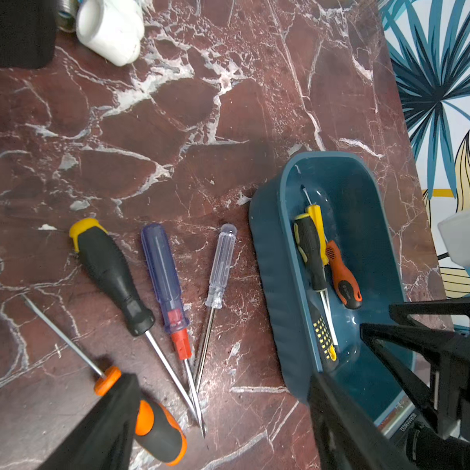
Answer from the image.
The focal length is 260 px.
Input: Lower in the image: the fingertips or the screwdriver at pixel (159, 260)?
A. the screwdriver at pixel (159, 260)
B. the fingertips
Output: B
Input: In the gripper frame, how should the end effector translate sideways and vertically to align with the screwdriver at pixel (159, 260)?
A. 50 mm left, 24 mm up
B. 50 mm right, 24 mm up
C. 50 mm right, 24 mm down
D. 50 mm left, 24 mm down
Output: D
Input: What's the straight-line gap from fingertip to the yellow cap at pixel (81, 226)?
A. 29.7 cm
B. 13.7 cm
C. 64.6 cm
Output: B
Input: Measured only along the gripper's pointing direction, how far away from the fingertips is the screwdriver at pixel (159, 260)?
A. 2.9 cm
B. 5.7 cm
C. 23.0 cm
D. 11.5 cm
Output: D
